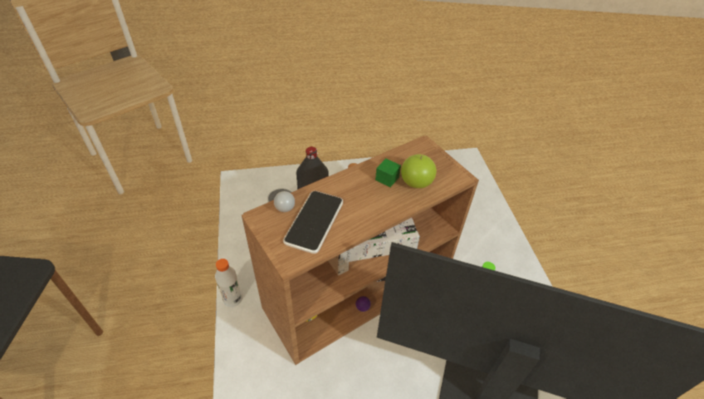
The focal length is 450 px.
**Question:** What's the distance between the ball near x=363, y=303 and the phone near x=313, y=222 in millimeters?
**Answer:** 354 millimetres

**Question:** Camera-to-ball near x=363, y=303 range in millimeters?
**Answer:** 1169 millimetres

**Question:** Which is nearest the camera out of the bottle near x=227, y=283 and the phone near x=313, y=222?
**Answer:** the phone

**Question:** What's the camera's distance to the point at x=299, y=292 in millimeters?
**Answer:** 1022 millimetres

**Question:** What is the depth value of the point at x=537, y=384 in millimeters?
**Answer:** 957 millimetres

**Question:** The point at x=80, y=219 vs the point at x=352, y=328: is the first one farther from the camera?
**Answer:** yes

